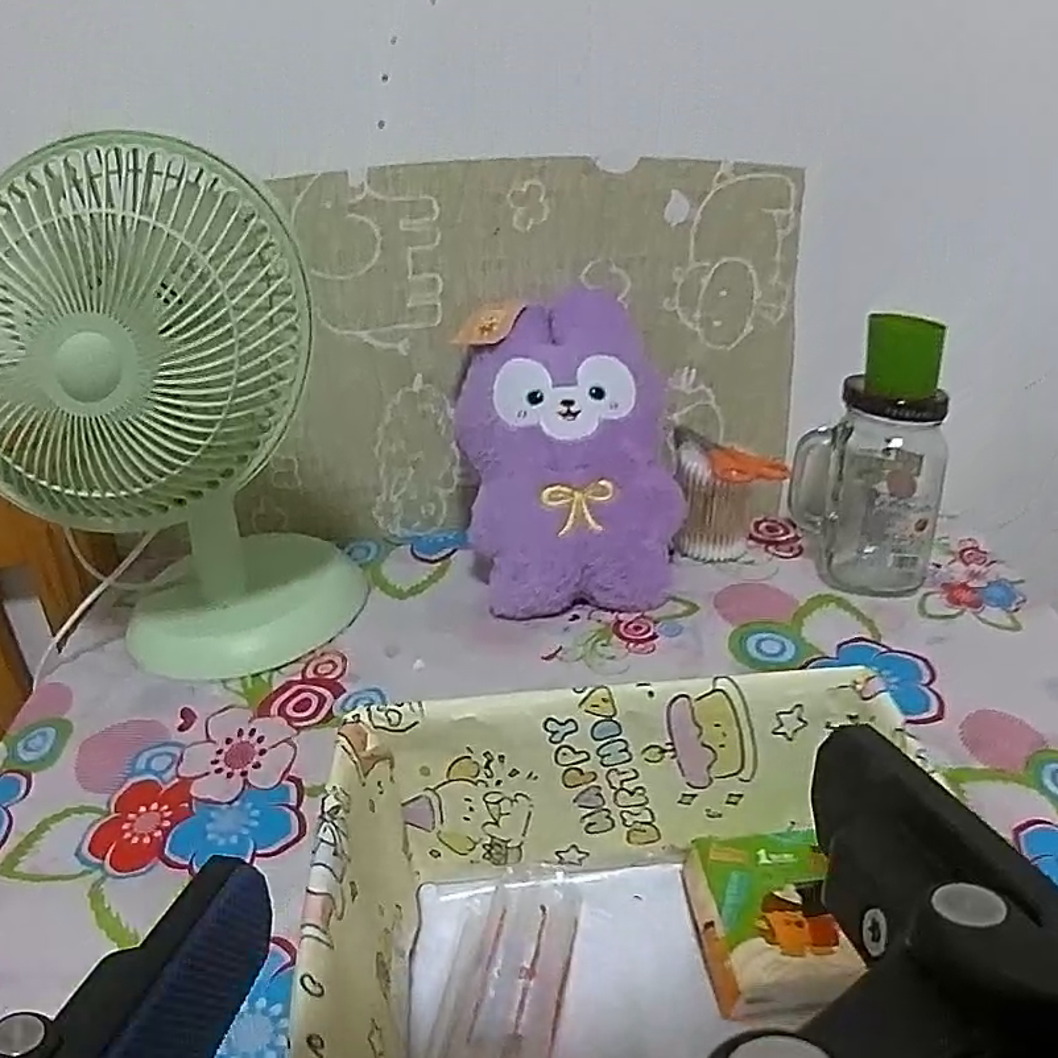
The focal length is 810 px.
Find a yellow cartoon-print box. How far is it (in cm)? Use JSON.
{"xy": [375, 901], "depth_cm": 24.5}
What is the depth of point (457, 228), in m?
0.511
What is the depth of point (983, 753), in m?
0.393
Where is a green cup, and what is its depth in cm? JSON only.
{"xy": [908, 356], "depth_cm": 45.8}
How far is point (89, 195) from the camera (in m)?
0.276
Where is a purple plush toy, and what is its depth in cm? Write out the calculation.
Location: (567, 466)
Edges: (470, 468), (668, 441)
Apparent size = sqrt((668 - 470)**2 + (468 - 441)**2) = 200 px
Physical size ~ 12.9 cm
Depth = focal length * physical size / apparent size = 810 * 12.9 / 200 = 52.2 cm
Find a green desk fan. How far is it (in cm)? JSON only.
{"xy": [124, 372], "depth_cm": 31.7}
